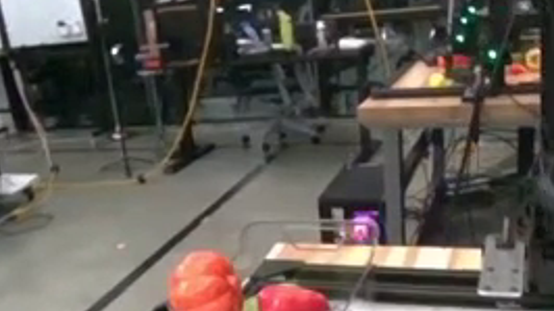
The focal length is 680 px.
[request] How far is the spot at column 365, row 203 from me, looking through this camera? Report lengths in m.
[reply] 2.36 m
[request] Which of the spot at column 286, row 159 and the spot at column 338, row 49 is at the greater distance from the camera?
[reply] the spot at column 286, row 159
[request] Looking at this photo, what's the depth of the spot at column 96, row 30? Report lengths in m.
[reply] 4.69 m
[request] How far back from the lens is the spot at column 282, row 40? Report lengths in m.
[reply] 4.37 m
[request] Let me know the depth of the spot at column 192, row 69. Report lengths in m.
[reply] 4.48 m
[request] Please report the distance between the lens and the spot at column 248, row 44. Report lengths in m.
[reply] 4.39 m
